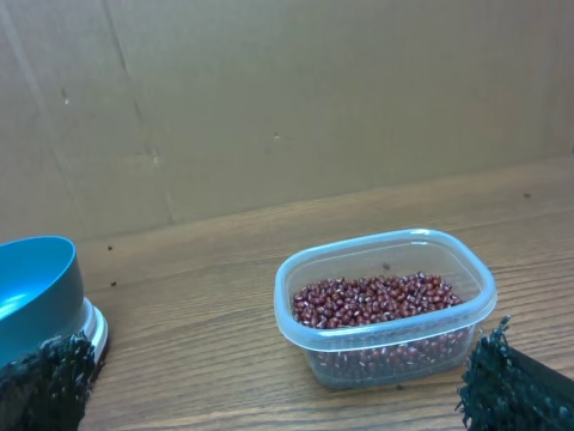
measured fingertip distance to the bowl @ [428, 337] (inches): 7.2
